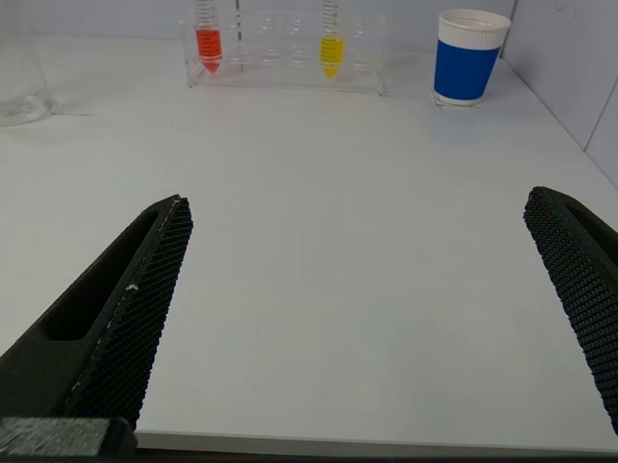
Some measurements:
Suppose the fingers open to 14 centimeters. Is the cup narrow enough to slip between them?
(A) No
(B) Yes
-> B
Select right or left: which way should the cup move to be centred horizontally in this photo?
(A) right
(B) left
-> B
